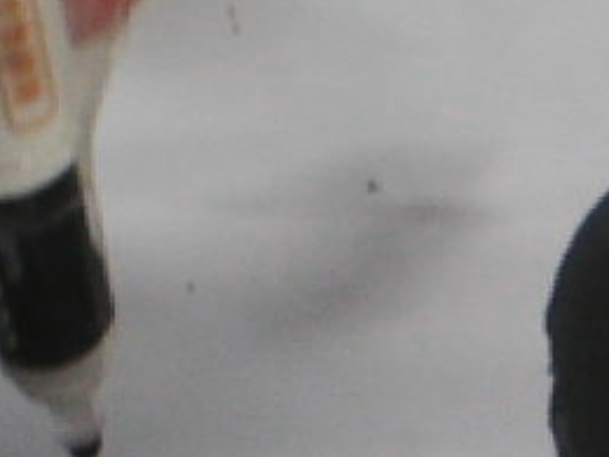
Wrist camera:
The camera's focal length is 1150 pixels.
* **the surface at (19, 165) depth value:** 11.0 centimeters
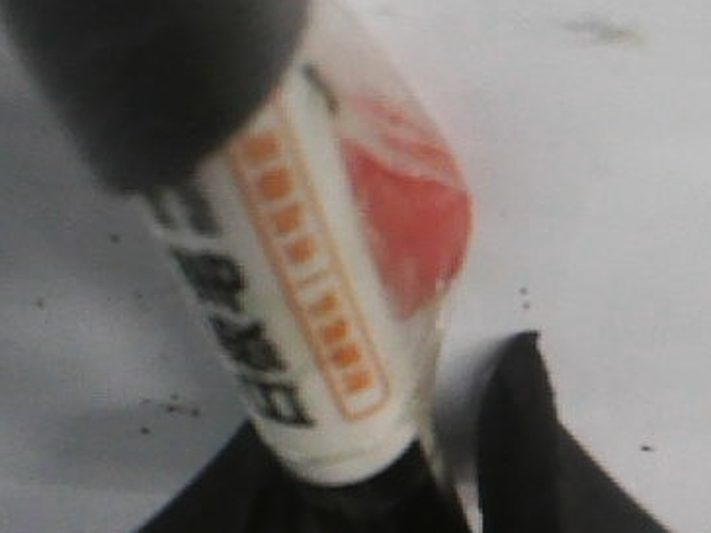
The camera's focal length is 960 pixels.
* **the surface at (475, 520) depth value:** 13.5 centimeters
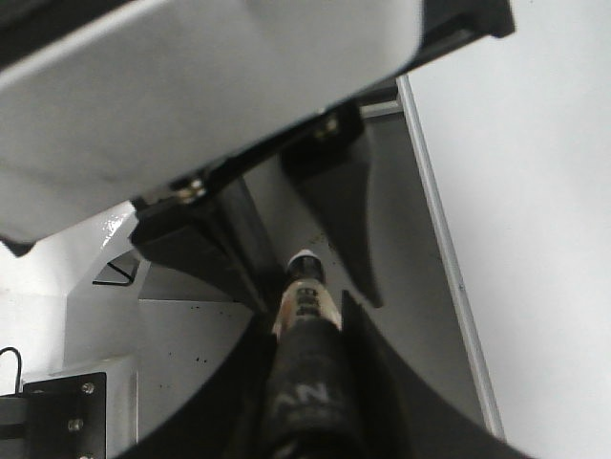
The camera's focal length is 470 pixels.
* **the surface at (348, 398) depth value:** 7.5 centimeters
